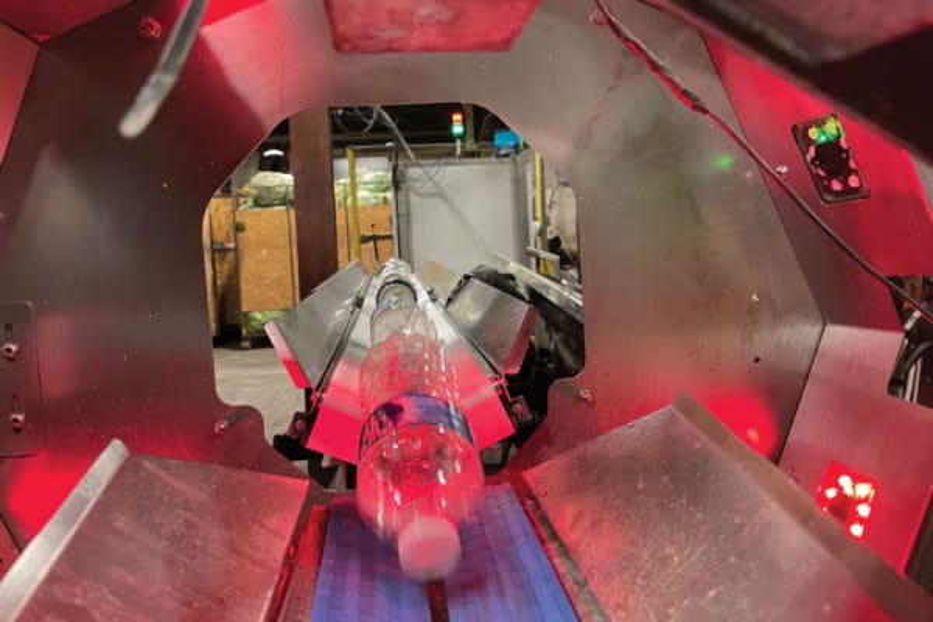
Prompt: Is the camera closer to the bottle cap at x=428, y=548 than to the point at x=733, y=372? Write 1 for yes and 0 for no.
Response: 1

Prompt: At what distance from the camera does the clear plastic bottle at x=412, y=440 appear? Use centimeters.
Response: 46.4

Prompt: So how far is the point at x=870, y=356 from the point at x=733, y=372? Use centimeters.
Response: 7.2

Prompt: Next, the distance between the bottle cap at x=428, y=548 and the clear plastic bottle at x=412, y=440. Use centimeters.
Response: 7.2

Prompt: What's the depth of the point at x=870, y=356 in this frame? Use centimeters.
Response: 47.3

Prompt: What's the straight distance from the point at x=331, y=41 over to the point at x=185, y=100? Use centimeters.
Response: 8.5

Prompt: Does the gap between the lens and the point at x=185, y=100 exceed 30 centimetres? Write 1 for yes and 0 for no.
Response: 1

